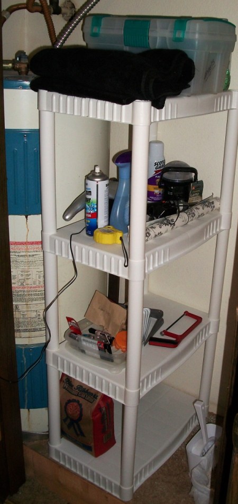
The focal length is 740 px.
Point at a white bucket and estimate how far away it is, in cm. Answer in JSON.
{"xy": [199, 445], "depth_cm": 270.2}
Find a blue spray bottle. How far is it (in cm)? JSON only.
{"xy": [122, 193], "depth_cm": 235.6}
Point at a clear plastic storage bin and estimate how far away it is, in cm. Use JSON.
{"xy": [170, 36], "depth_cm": 225.3}
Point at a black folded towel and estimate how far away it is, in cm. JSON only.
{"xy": [113, 73], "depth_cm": 203.3}
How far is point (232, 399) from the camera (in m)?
1.71
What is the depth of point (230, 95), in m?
2.45
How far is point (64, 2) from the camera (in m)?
2.70
